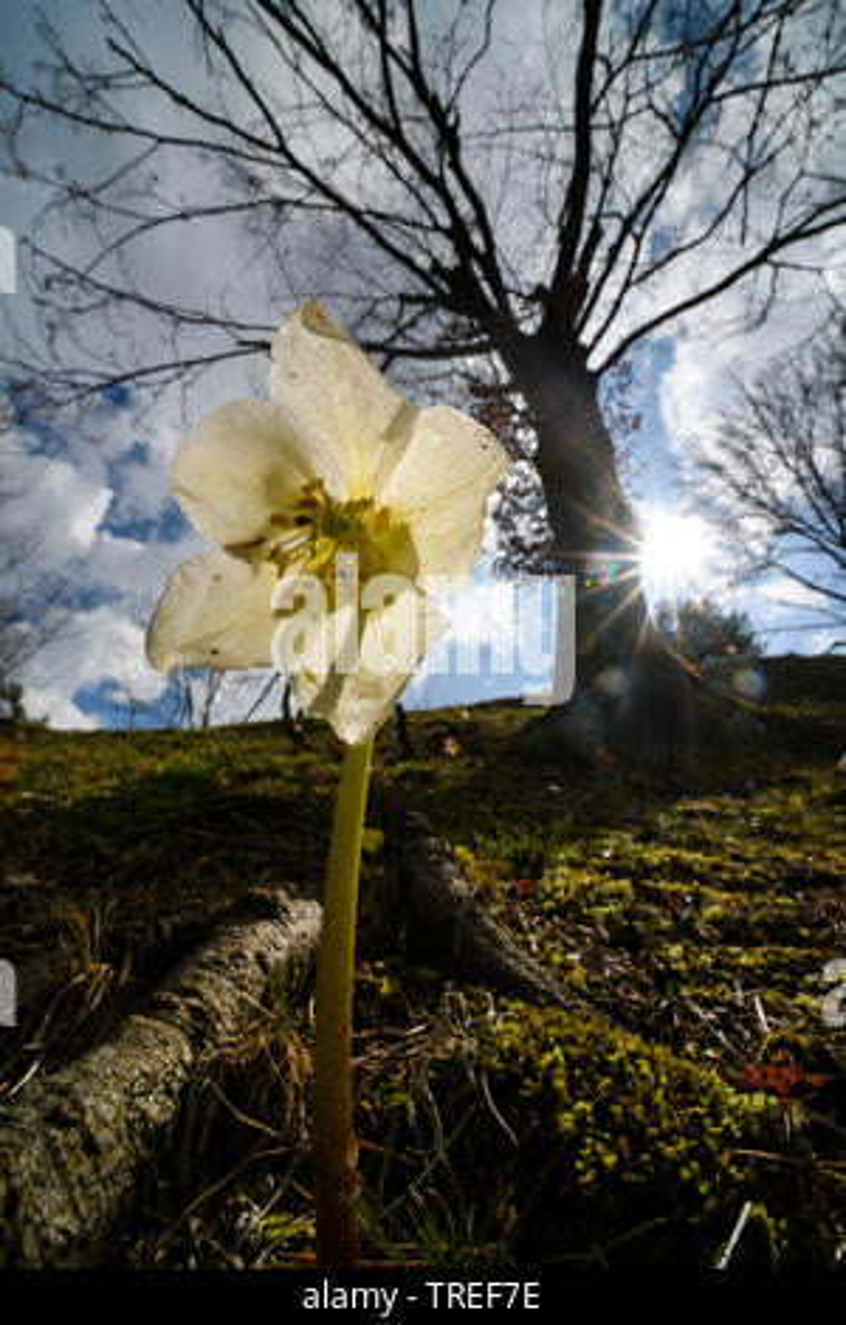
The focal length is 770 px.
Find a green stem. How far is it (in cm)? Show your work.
Location: (336, 1024)
Edge pixels: (331, 1261), (348, 748)
Apparent size = √((348 - 331)² + (1261 - 748)²) = 513 px
Actual size ≈ 9.4 cm
Distance = focal length × actual size / apparent size = 770 × 9.4 / 513 = 14.1 cm
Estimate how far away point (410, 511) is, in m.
0.163
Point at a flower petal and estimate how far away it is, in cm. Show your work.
Location: (339, 396)
Edge pixels: (291, 314), (382, 460)
Apparent size = √((382 - 291)² + (460 - 314)²) = 172 px
Actual size ≈ 3.5 cm
Distance = focal length × actual size / apparent size = 770 × 3.5 / 172 = 15.7 cm
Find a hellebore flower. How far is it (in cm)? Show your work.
Location: (322, 525)
Edge pixels: (300, 706), (368, 362)
Apparent size = √((368 - 300)² + (706 - 362)²) = 351 px
Actual size ≈ 7.3 cm
Distance = focal length × actual size / apparent size = 770 × 7.3 / 351 = 16.0 cm
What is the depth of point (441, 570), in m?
0.158
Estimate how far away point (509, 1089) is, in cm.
17.7
